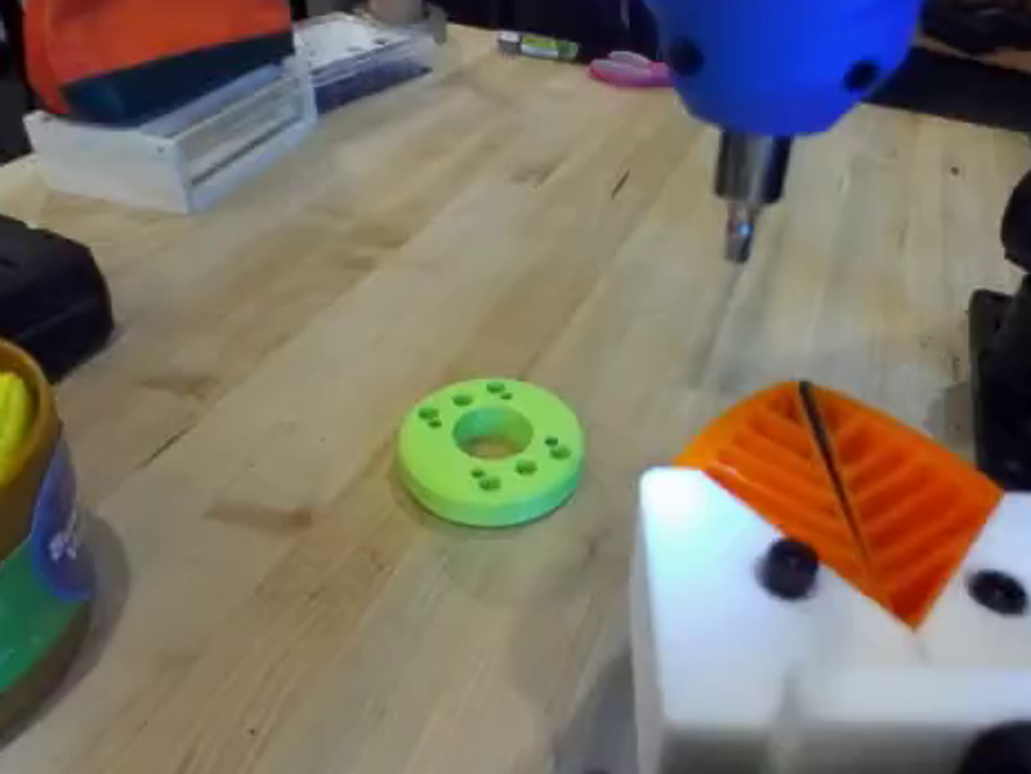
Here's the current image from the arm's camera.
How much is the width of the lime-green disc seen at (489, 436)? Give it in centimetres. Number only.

8.5

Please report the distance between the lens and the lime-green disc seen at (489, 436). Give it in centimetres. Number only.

40.3

